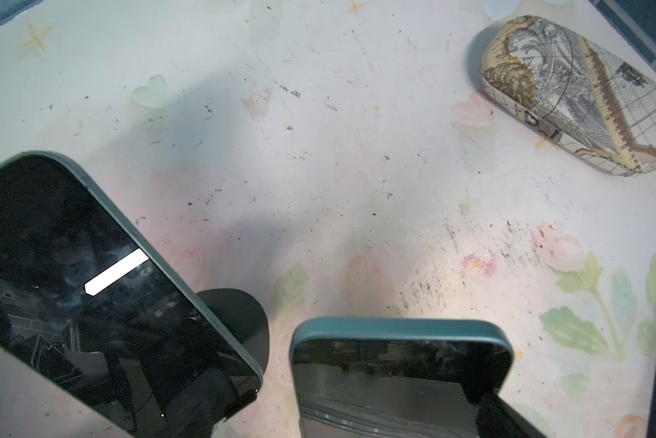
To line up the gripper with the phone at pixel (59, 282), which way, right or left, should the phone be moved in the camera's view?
Right.

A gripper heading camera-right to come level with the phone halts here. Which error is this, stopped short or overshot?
Overshot.

